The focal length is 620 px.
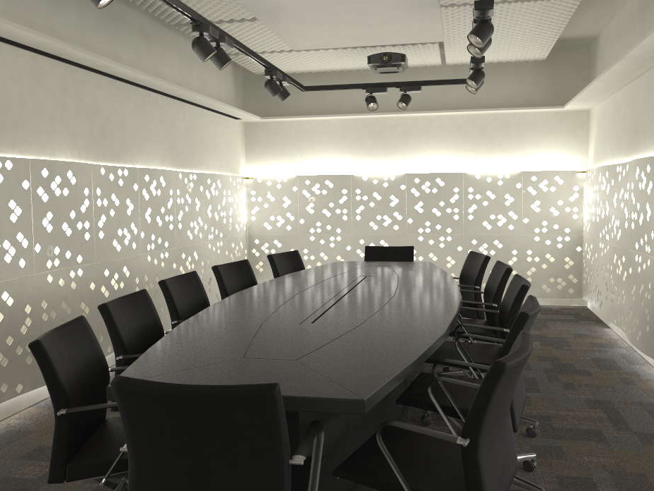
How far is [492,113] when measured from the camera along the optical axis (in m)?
6.52

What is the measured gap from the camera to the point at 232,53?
5.71 m

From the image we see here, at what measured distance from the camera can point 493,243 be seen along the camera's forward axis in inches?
255

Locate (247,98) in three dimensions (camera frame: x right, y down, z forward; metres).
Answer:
(-0.90, -1.66, 7.07)

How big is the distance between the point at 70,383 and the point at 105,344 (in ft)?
7.82

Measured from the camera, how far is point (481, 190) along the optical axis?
6477 mm

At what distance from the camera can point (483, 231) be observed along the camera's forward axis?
21.3ft

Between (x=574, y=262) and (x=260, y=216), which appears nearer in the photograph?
(x=574, y=262)

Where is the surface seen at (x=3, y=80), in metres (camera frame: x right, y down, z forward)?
(-1.75, -0.89, 3.40)

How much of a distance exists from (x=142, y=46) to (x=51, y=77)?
3.94ft

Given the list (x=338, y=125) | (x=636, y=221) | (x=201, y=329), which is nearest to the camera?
(x=201, y=329)

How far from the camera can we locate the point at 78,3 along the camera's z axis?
13.3ft

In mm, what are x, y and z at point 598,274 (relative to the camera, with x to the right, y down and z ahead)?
(2444, 257, 5577)

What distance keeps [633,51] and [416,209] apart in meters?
3.27

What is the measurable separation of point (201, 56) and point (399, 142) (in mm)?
3823

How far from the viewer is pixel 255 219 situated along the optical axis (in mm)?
7011

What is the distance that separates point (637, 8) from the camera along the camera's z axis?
4.57m

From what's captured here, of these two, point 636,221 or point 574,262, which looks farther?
point 574,262

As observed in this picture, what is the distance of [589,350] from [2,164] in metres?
4.09

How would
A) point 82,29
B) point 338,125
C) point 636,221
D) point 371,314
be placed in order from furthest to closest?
point 338,125, point 636,221, point 82,29, point 371,314

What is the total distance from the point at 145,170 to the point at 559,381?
329cm

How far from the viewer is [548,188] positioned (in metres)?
6.31

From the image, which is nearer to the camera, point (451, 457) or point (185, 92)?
point (451, 457)
